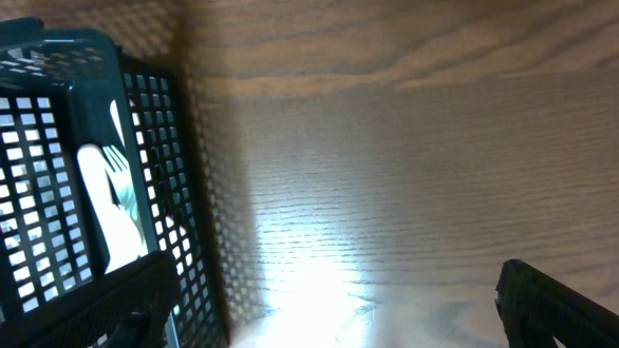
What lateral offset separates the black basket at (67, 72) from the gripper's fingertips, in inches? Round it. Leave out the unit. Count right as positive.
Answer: -8
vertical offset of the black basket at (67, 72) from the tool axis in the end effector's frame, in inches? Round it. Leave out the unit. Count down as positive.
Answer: -1
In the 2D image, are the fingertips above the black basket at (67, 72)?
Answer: no
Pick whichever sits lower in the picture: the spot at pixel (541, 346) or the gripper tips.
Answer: the spot at pixel (541, 346)
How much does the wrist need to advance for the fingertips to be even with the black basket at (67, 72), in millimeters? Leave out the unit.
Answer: 187
